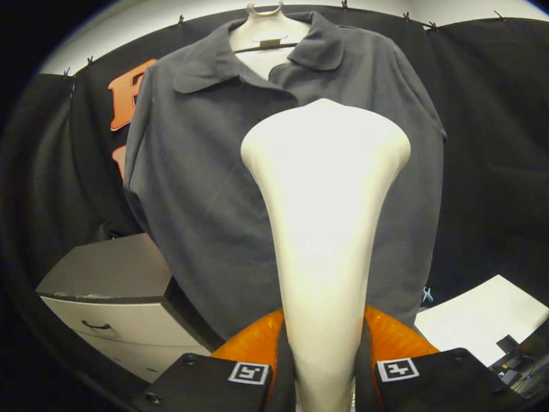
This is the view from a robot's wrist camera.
In camera coordinates, the surface at (438, 194) has a depth of 273 millimetres.
The straight-line distance between the surface at (438, 194) and the surface at (342, 216) is 276 millimetres.
In this image, the depth of the surface at (342, 216) is roughly 97 millimetres.
The distance from the surface at (322, 66) to the surface at (197, 278) is 370 millimetres.
Looking at the surface at (291, 177) and the surface at (408, 52), the one further back is the surface at (408, 52).
A string stretched from the surface at (184, 297) to the surface at (291, 177) would measure 342 millimetres.
Of the surface at (184, 297) and the surface at (322, 66), the camera is farther from the surface at (184, 297).
